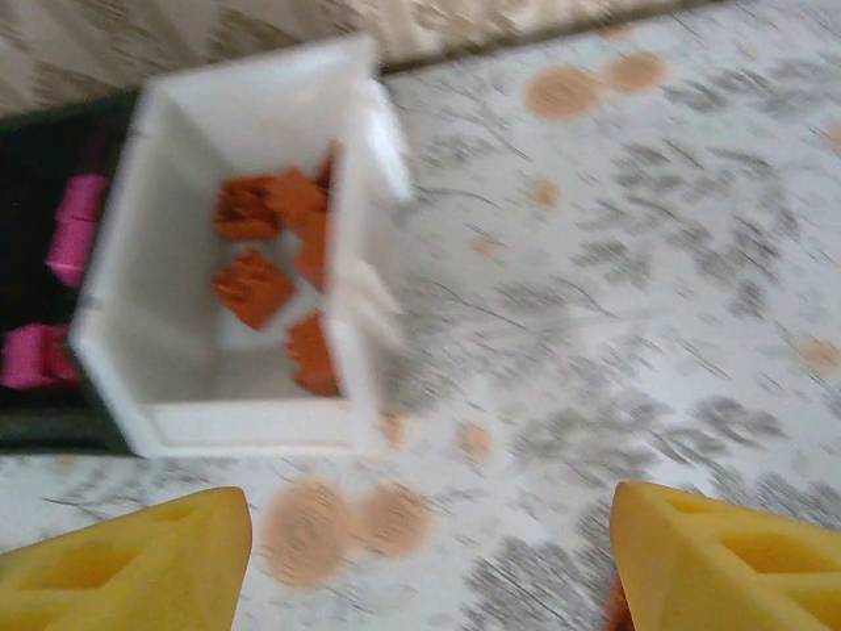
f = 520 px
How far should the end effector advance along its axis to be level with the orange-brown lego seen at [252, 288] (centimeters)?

Close to 17.6cm.

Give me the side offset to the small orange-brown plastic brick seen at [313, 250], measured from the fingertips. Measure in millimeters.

My estimate is 54mm to the left.

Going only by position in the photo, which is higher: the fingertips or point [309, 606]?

The fingertips are higher in the photo.

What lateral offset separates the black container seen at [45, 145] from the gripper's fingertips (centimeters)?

It comes to 21.6cm to the left.

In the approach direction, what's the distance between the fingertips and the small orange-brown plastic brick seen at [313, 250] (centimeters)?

Still 17.1cm.

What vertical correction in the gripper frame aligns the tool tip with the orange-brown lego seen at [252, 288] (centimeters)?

The gripper should go 2.8cm down.

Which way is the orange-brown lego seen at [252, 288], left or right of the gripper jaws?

Looks like left.

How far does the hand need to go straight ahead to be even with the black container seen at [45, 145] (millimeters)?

Still 236mm.

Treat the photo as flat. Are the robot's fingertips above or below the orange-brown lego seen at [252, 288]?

The robot's fingertips appear below the orange-brown lego seen at [252, 288] in the photo.

